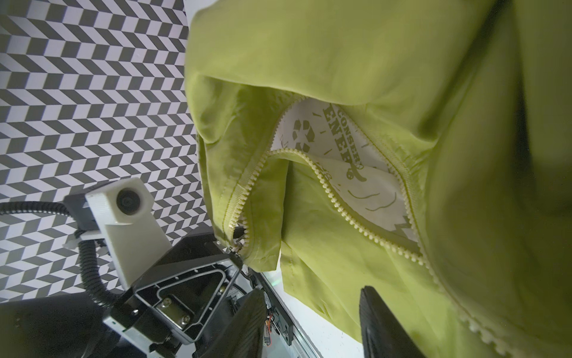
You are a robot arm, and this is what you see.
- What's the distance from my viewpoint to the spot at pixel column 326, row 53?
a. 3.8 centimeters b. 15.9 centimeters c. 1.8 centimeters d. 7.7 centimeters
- d
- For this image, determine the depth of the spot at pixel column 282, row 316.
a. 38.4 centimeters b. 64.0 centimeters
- a
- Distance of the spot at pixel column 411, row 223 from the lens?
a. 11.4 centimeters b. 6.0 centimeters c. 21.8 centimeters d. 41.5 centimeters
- a
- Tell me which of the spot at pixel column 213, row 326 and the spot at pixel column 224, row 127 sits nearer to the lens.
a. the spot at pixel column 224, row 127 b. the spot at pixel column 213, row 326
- b
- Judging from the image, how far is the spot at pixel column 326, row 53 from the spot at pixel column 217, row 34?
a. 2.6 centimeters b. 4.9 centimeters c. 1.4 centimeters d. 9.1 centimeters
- b
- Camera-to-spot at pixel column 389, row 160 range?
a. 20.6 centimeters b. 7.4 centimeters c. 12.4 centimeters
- c
